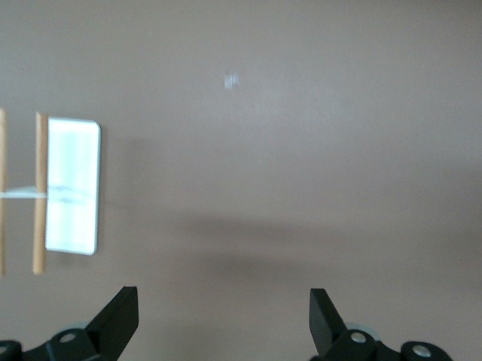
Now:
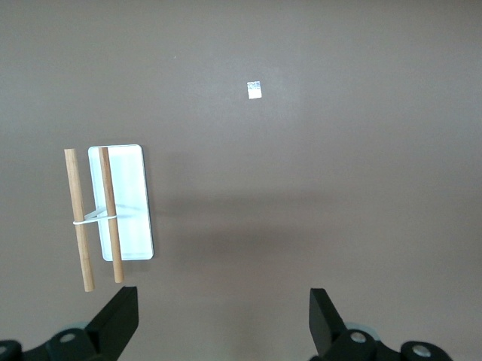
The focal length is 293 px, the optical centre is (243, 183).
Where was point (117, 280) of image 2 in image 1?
[35, 271]
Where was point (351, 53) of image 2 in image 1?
[346, 51]
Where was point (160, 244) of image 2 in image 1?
[105, 238]
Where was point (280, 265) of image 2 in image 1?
[236, 286]
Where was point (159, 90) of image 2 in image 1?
[128, 67]
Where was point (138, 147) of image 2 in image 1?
[96, 125]
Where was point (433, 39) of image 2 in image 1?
[445, 46]
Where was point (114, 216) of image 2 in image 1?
[44, 195]
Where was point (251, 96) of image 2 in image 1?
[227, 86]
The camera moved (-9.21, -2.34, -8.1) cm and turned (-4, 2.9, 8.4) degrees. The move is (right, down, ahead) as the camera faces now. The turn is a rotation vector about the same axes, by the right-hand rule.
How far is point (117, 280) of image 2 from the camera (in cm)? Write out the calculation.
Same point in image 1: (35, 271)
Lens distortion: small
With the camera's turn undone = (35, 271) rotated by (4, -2.9, -8.4) degrees = (31, 283)
Disparity in x = 31 - 117 = -86 px
Pixels from centre = 31 - 243 = -212 px
Depth = (focal length × move right - pixels from centre × move ahead) / disparity = (293 × (-9.21) - (-212) × (-8.1)) / (-86) = (-2698.53 - 1717.2) / (-86) = -4415.73 / (-86) = 51.3 cm
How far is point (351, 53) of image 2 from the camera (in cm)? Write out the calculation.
Same point in image 1: (346, 51)
Lens distortion: small
With the camera's turn undone = (346, 51) rotated by (4, -2.9, -8.4) degrees = (311, 15)
Disparity in x = 311 - 351 = -40 px
Pixels from centre = 311 - 243 = 68 px
Depth = (focal length × move right - pixels from centre × move ahead) / disparity = (293 × (-9.21) - 68 × (-8.1)) / (-40) = (-2698.53 - (-550.8)) / (-40) = -2147.73 / (-40) = 53.7 cm
